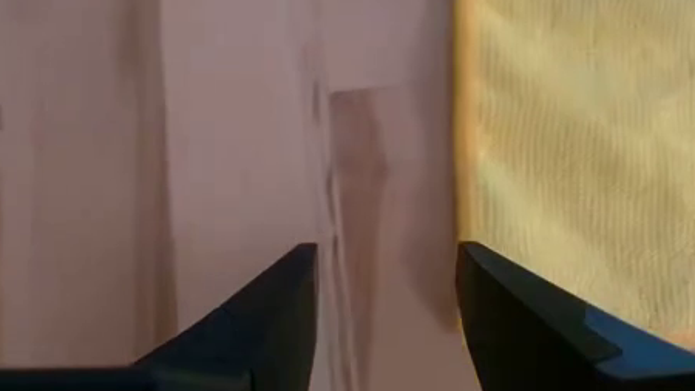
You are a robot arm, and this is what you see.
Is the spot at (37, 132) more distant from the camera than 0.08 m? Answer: yes
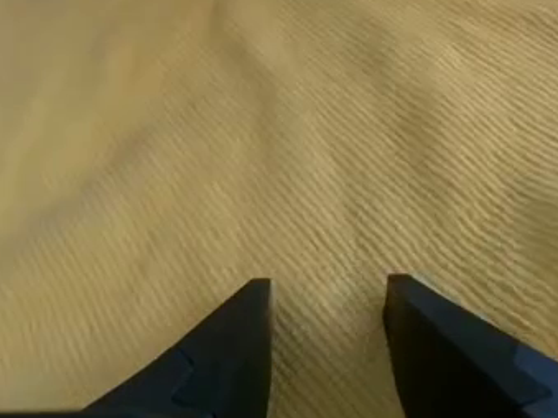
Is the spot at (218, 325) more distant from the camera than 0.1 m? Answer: no
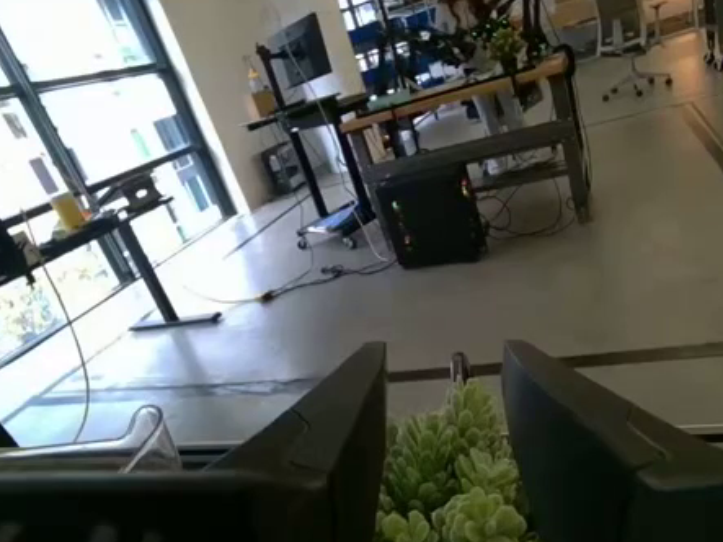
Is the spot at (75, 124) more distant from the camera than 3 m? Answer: yes
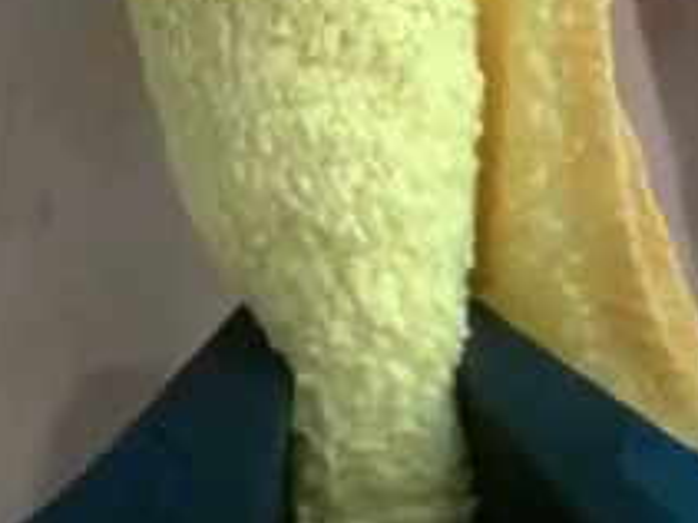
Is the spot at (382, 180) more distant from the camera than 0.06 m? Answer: yes
